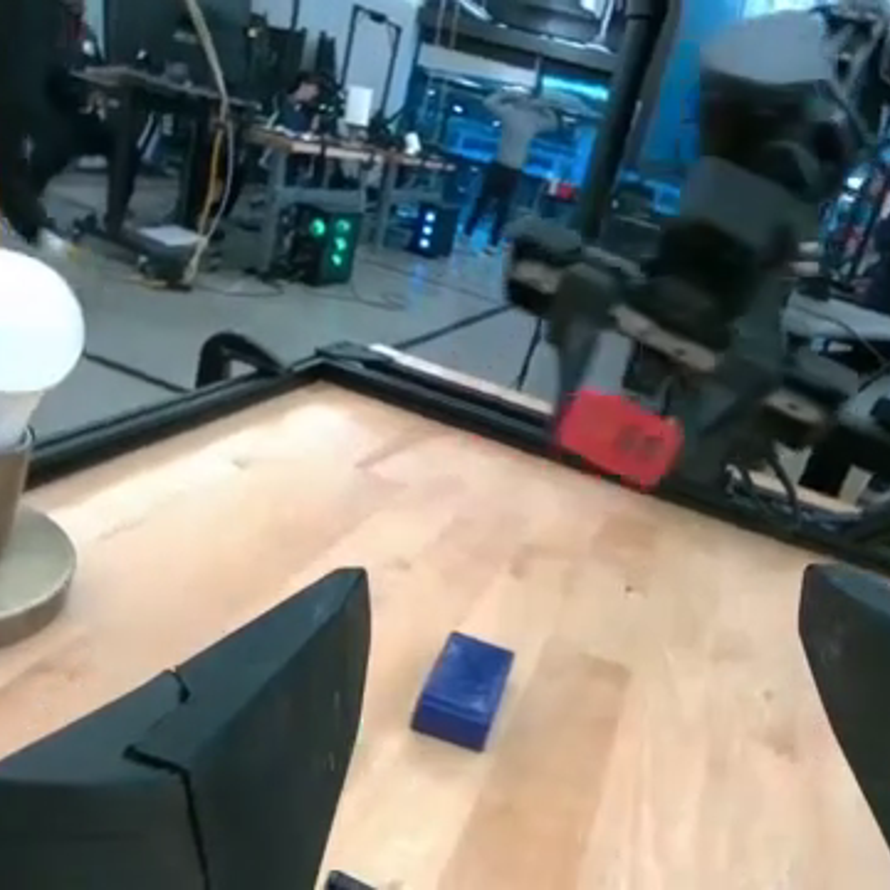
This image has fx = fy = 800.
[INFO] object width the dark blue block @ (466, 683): 1.3 inches.
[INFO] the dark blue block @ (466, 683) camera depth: 14.5 inches.
